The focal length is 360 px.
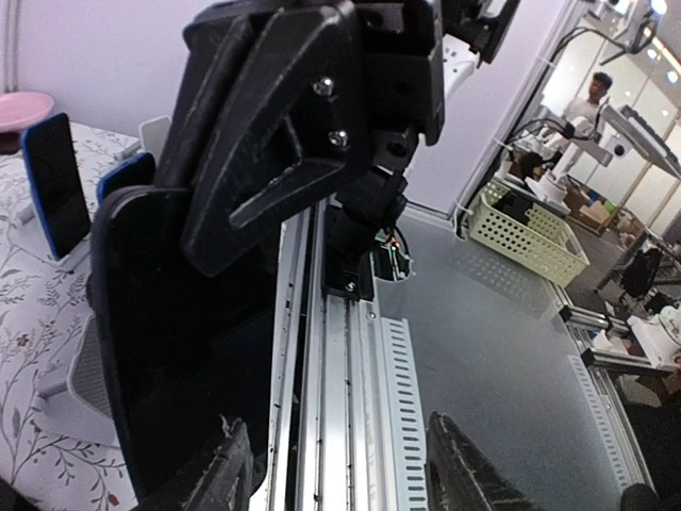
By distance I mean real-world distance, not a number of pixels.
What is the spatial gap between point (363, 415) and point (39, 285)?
36.8 cm

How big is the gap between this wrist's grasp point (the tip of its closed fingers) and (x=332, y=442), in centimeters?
24.2

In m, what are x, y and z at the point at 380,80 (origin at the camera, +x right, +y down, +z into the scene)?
(0.015, -0.057, 0.113)

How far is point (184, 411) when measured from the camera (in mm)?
105

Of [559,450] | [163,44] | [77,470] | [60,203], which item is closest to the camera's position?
[77,470]

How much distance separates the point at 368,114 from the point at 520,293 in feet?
2.03

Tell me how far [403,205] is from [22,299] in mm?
452

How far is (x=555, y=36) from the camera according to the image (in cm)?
48.7

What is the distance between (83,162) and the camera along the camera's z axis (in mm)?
472

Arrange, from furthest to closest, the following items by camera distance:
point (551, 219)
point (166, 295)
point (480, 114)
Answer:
point (551, 219) > point (480, 114) > point (166, 295)

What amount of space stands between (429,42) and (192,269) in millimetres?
100

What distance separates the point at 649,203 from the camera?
11.680ft

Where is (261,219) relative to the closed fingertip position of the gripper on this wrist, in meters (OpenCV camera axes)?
(-0.023, -0.061, 0.012)

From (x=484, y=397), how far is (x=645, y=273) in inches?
106.91

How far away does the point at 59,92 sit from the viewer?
0.55 m

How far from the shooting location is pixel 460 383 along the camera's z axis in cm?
40.7

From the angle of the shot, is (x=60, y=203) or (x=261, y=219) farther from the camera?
(x=60, y=203)

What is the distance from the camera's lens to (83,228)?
349 mm

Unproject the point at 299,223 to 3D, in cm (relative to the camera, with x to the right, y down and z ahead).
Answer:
(-5.7, -4.1, 54.7)

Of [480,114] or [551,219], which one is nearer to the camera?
[480,114]

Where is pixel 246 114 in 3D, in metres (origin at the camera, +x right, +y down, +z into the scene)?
(-0.023, -0.035, 0.087)

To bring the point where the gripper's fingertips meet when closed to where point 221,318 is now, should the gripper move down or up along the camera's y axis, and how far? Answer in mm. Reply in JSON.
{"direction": "up", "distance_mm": 30}

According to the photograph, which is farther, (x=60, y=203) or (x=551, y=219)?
(x=551, y=219)

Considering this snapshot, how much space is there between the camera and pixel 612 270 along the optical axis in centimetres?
259.4

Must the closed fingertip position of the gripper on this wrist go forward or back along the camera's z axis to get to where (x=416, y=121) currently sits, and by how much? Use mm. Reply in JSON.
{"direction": "forward", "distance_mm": 29}

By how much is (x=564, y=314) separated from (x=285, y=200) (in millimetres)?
701

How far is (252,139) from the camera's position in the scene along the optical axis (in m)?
0.09
